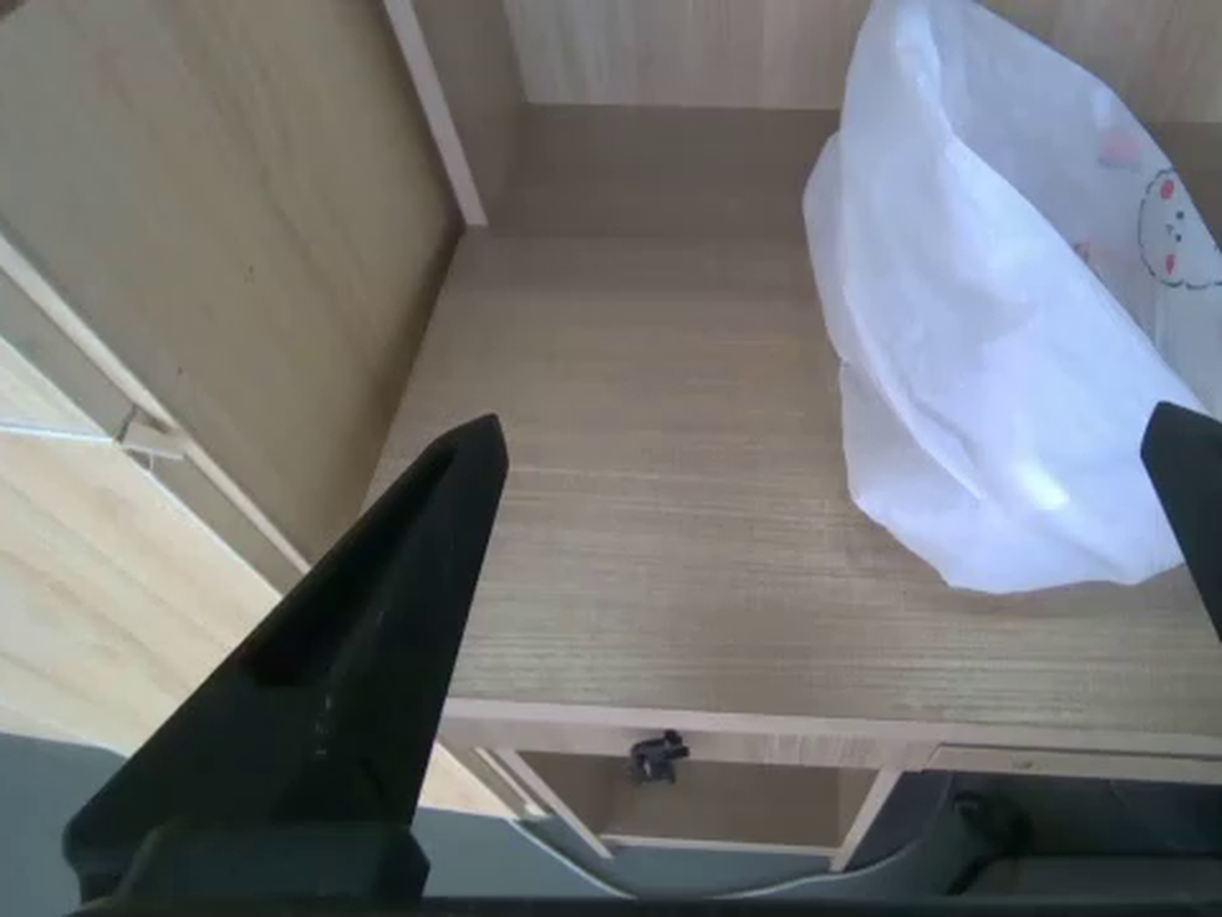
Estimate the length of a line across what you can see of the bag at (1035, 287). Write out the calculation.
Physical span ≈ 22.0 cm
Endpoints: (825, 323), (1219, 256)
Span in the image = √((1219 - 825)² + (323 - 256)²) = 400 px
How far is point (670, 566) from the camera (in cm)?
42.2
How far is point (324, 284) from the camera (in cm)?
44.2
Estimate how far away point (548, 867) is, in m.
0.989
